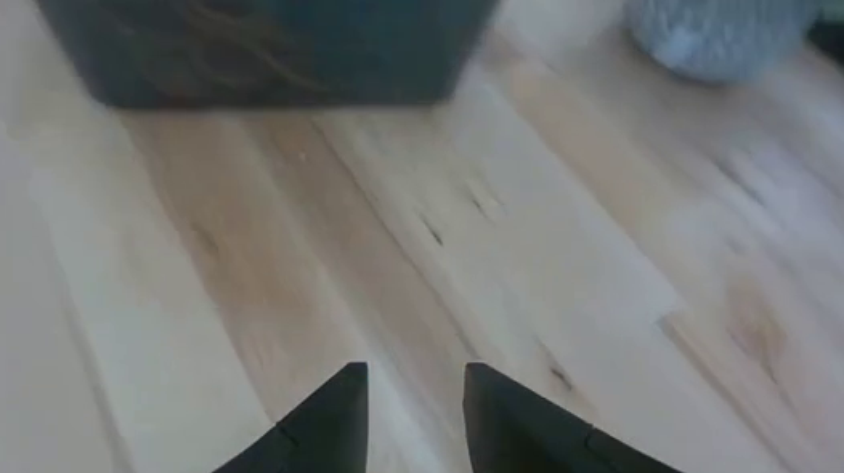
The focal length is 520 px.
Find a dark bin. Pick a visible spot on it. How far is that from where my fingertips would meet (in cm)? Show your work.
Where the fingertips would meet: pixel (420, 383), depth ~ 10.9 cm
Dark bin: pixel (164, 53), depth ~ 20.8 cm
Forward = object depth - fingertip depth = 20.8 - 10.9 = 9.9 cm
Right of the fingertips ~ -9.3 cm
Down from the fingertips ~ -11.5 cm
Distance = sqrt(forward**2 + right**2 + down**2) = sqrt(9.9**2 + (-9.3)**2 + (-11.5)**2) = 17.8 cm
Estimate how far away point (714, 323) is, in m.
0.220
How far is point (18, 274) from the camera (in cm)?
18.7
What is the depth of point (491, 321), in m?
0.205
